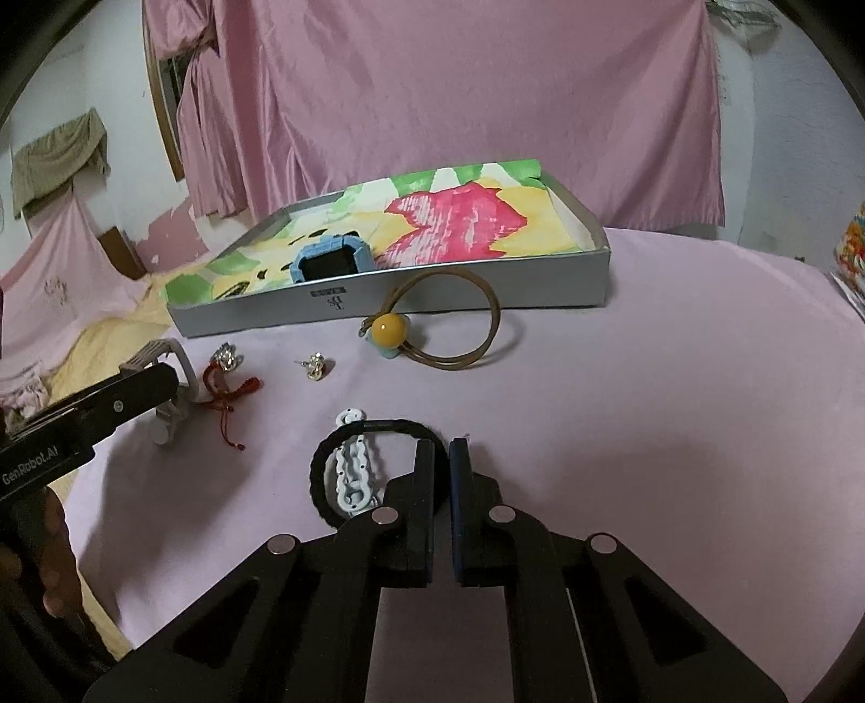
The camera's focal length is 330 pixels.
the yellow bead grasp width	1.8 cm.
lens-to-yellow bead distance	16.2 cm.
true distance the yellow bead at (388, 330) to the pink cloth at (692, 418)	15.3 cm.
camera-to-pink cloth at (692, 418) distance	11.7 cm.
